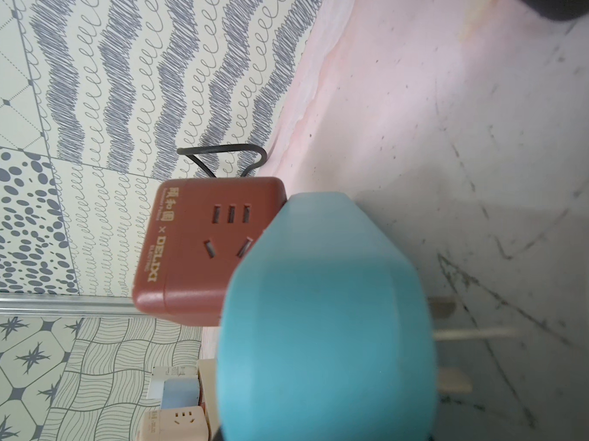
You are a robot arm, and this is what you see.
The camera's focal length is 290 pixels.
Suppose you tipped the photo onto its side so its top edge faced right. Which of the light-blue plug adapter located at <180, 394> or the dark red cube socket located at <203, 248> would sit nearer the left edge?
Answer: the light-blue plug adapter
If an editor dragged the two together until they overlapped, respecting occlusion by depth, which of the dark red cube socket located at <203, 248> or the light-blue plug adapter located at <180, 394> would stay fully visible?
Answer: the dark red cube socket
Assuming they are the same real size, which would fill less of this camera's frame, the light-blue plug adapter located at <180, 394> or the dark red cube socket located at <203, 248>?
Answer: the light-blue plug adapter
